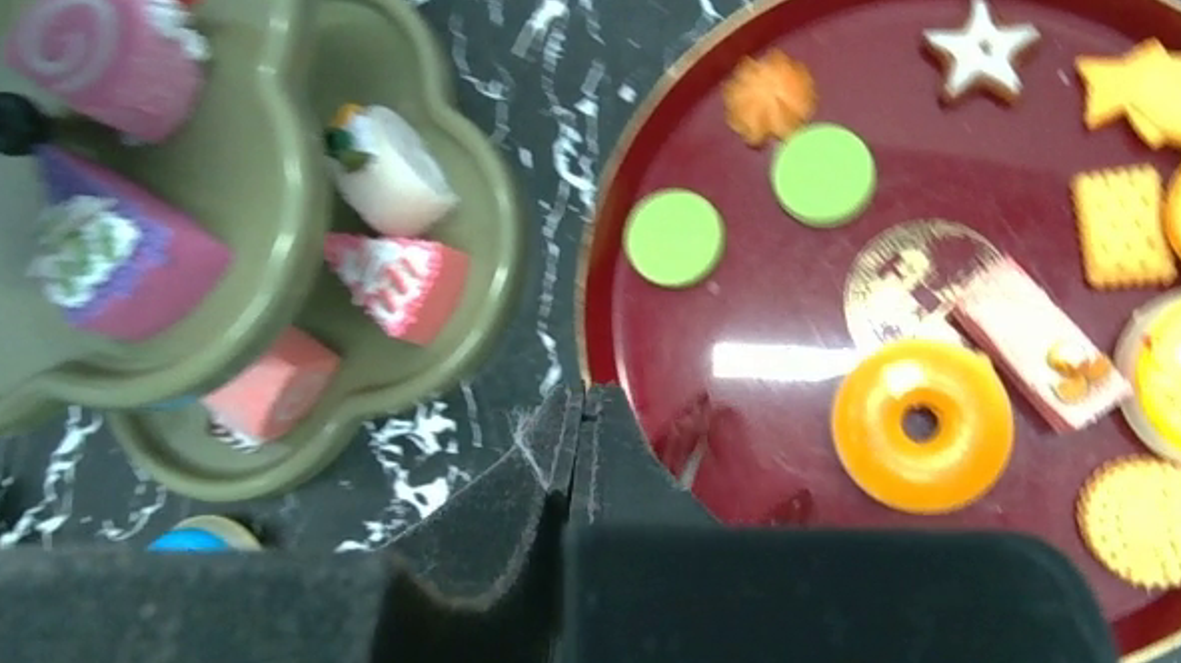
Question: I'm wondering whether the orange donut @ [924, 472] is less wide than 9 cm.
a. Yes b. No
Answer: a

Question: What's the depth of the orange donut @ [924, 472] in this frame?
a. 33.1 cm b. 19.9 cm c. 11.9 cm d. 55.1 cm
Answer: a

